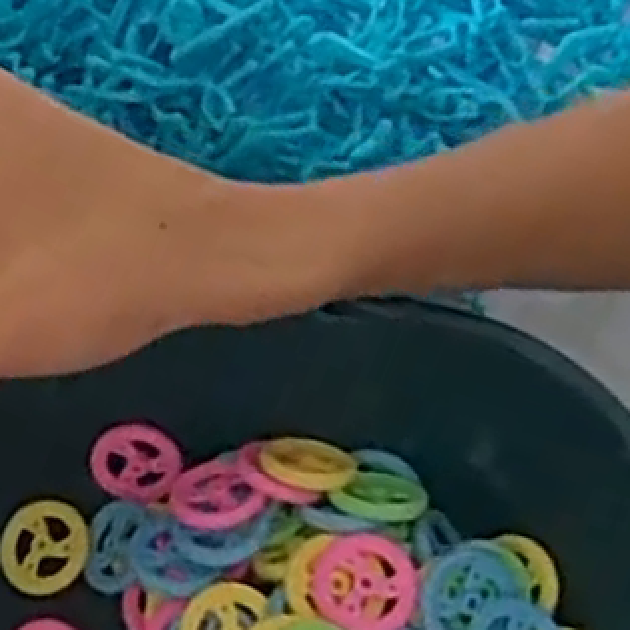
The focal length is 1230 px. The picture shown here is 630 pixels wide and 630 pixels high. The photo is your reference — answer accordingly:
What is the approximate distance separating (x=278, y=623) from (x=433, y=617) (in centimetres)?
4.4

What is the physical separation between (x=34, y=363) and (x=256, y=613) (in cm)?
13.4

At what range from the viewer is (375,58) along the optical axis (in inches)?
18.08

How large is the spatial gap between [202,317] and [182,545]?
0.110 meters

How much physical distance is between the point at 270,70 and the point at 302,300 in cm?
18.2

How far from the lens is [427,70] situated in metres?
0.474

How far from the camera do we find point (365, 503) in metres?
0.368

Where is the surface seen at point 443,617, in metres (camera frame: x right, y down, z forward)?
(0.036, 0.086, 0.360)

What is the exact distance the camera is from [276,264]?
288mm

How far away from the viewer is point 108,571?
15.57 inches

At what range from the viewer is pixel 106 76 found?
0.435 meters

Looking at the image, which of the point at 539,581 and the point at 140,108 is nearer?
the point at 539,581

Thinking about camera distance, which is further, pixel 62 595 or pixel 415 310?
pixel 62 595

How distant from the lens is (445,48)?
18.51 inches

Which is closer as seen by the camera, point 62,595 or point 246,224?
point 246,224

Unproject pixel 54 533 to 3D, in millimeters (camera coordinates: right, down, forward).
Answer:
(-85, 71, 401)

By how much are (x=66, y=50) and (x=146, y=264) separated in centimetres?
20.6

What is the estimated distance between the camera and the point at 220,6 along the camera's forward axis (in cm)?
45.6

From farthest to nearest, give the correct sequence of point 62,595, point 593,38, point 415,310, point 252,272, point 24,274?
point 593,38 → point 62,595 → point 415,310 → point 252,272 → point 24,274

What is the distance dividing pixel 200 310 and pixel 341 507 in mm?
112

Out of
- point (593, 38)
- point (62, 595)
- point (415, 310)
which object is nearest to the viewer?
point (415, 310)

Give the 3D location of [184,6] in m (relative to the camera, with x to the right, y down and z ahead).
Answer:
(-0.048, -0.114, 0.450)

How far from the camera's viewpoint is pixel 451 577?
14.35 inches
